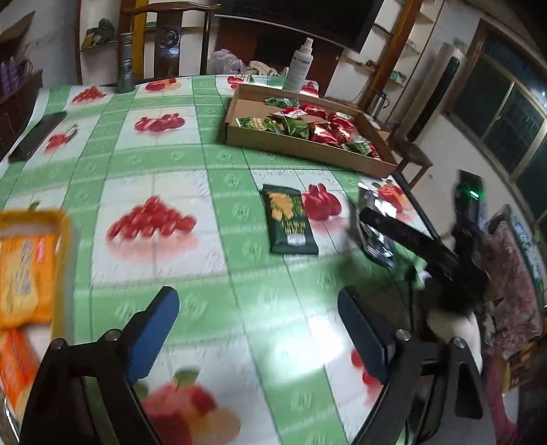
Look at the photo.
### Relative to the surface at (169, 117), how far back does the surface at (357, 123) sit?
14.1 cm

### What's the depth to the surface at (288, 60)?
141.0 cm

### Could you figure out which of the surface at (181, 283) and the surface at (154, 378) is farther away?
the surface at (181, 283)

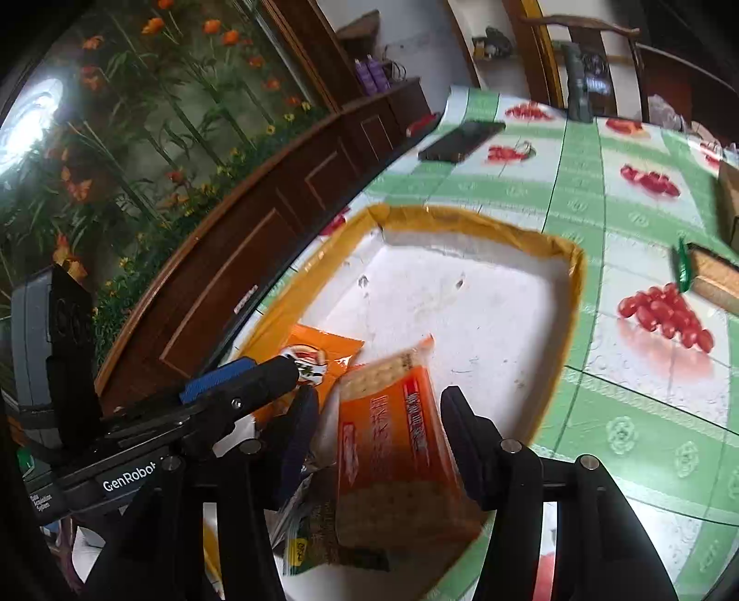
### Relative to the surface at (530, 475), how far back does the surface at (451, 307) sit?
13.9 cm

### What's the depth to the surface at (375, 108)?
110.0 cm

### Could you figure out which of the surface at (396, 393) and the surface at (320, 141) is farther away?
the surface at (320, 141)

